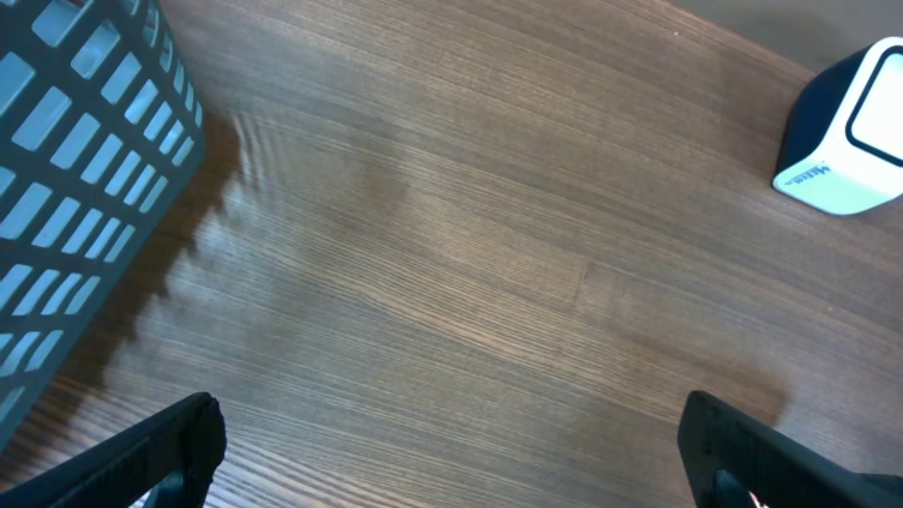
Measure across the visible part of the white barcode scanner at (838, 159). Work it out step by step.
Physical size ~ 13.1 cm
Edge pixels: (838, 64), (838, 213)
Apparent size = 213 - 64 = 149 px
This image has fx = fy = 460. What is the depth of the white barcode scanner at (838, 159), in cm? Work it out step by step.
Distance from the camera = focal length * physical size / apparent size = 460 * 13.1 / 149 = 40.4 cm
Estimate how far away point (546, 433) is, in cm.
35.3
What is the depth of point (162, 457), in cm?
7.7
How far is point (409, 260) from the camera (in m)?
0.360
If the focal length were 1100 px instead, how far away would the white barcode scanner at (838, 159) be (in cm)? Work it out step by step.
Distance from the camera = focal length * physical size / apparent size = 1100 * 13.1 / 149 = 96.7 cm
